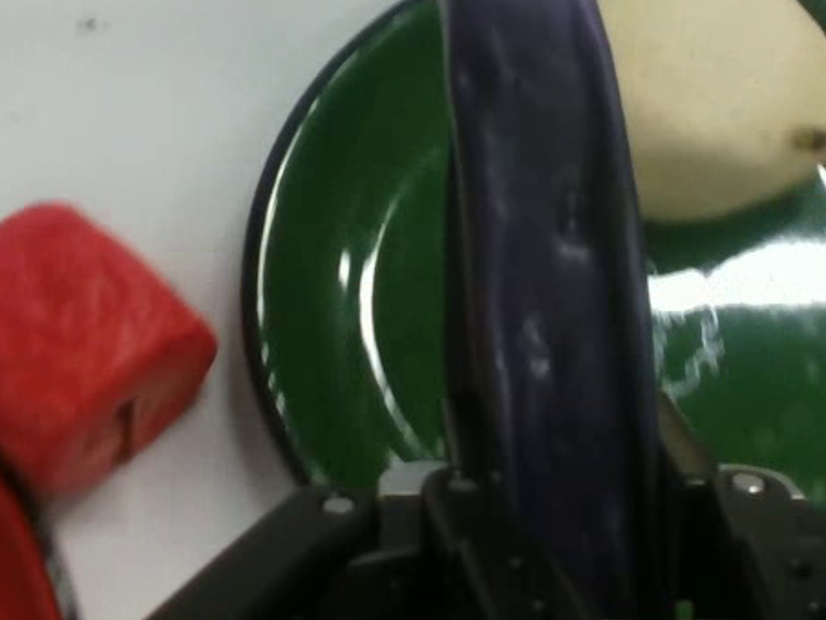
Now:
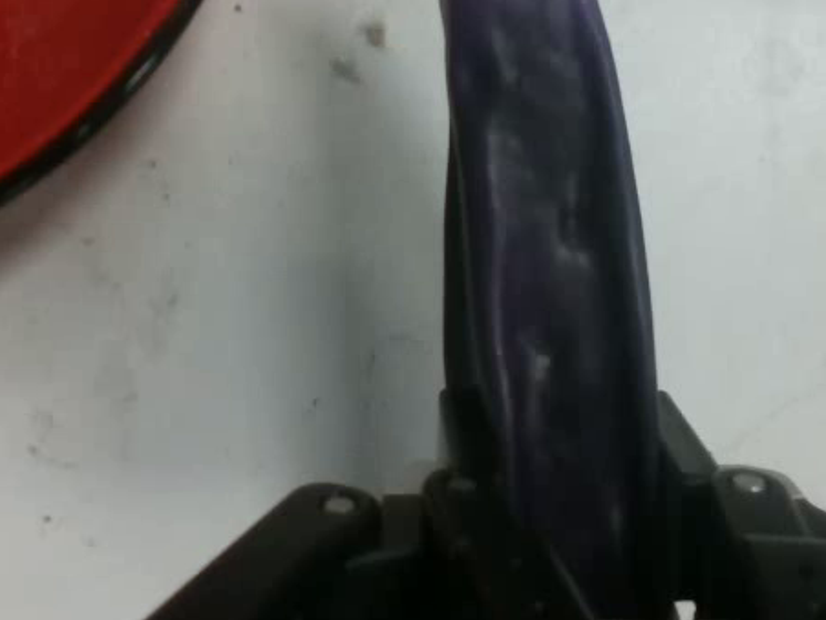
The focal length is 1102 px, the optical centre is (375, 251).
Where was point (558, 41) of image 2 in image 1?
moved
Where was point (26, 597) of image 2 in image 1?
out of view
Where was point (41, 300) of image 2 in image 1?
out of view
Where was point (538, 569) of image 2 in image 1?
on the gripper
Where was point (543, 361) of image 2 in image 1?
moved
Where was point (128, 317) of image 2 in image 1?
out of view
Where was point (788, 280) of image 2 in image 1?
out of view
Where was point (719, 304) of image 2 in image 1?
out of view
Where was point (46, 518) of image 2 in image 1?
out of view
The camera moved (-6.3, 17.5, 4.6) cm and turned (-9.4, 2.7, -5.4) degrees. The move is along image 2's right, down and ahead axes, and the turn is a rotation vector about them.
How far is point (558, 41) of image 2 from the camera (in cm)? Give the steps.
Same point in image 1: it moved, so can't triangulate
Depth by eye ≈ 16.2 cm
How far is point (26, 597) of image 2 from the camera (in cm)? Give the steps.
Same point in image 1: out of view, so can't triangulate
Depth by eye ≈ 22.7 cm
